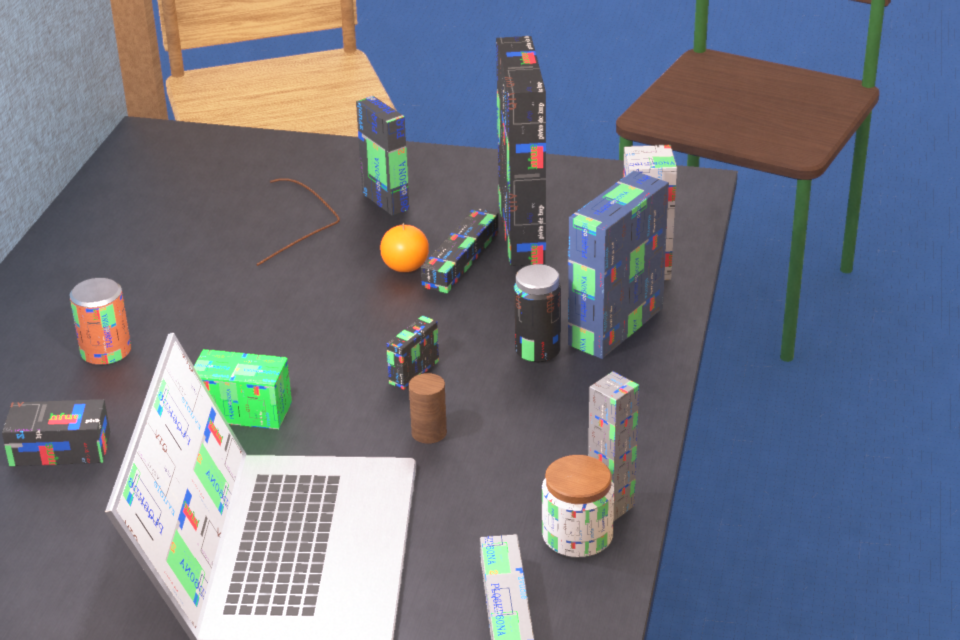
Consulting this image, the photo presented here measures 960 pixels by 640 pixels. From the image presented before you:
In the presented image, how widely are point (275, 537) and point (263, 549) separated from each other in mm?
26

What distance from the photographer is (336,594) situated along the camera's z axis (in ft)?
6.778

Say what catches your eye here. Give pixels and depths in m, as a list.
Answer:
- box (617, 263): 2.417 m
- cylinder (428, 408): 2.290 m

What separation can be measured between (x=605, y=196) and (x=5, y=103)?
98.1 cm

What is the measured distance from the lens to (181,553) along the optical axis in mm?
2030

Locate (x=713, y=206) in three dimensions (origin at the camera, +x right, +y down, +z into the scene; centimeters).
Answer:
(38.9, -18.9, 283.2)

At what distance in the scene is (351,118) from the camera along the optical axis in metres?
3.480

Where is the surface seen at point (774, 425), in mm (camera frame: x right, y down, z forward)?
(581, 208, 3355)

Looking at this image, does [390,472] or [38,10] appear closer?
[390,472]

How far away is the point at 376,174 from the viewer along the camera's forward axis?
2.823 meters

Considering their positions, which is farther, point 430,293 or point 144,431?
point 430,293

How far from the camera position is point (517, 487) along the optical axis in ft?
7.362

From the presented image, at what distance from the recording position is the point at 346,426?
92.91 inches

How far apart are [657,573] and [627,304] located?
503 mm

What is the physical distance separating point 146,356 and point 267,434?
0.905 ft

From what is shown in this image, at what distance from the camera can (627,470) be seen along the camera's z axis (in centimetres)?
215.8

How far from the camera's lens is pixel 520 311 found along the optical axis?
2433 millimetres

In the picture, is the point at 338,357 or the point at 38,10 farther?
the point at 38,10
